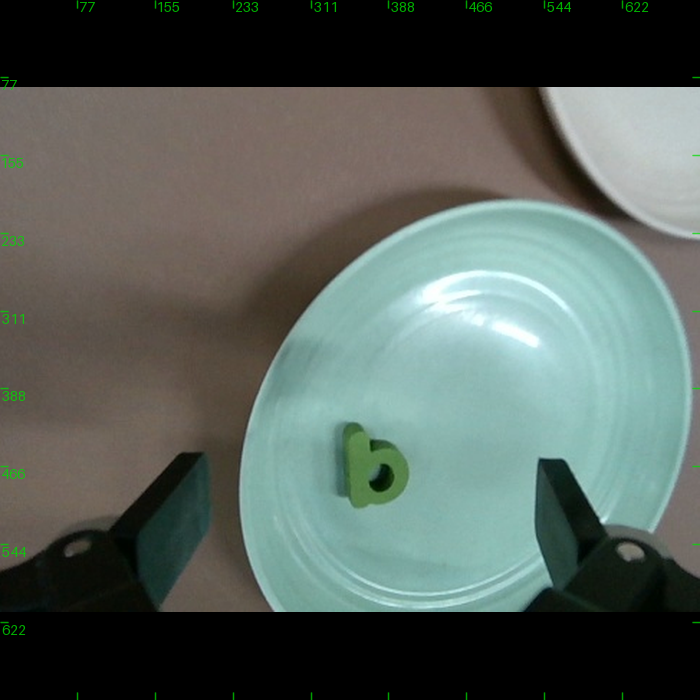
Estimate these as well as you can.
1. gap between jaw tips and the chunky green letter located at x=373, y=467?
The chunky green letter located at x=373, y=467 sits 1.9 inches from the gripper's fingertips.
